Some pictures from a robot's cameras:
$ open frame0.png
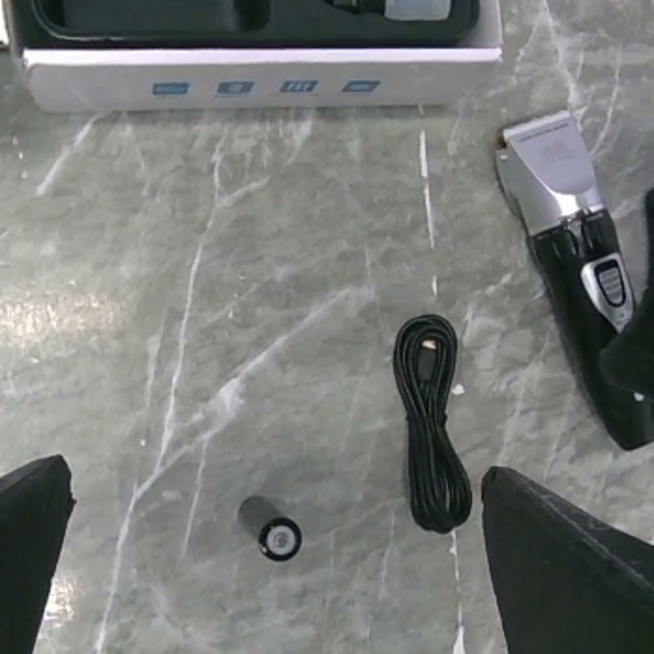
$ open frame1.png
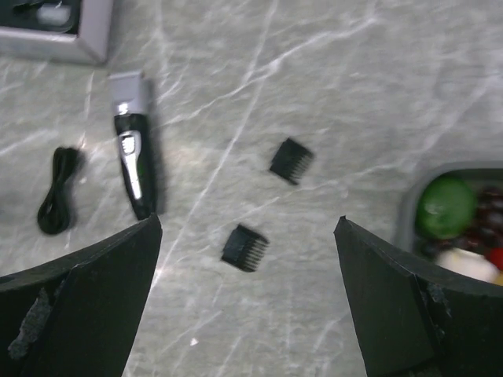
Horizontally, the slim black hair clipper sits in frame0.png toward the right.
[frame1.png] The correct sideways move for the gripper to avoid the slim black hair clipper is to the right.
